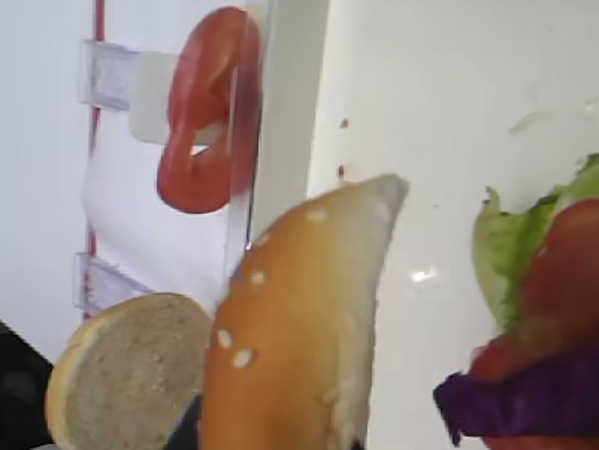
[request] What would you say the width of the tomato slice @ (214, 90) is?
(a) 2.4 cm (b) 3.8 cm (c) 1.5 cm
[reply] (b)
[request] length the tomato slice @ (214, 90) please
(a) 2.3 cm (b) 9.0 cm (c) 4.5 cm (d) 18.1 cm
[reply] (b)
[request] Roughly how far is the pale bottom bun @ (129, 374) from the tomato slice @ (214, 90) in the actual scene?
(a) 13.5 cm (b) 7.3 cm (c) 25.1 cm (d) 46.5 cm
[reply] (a)
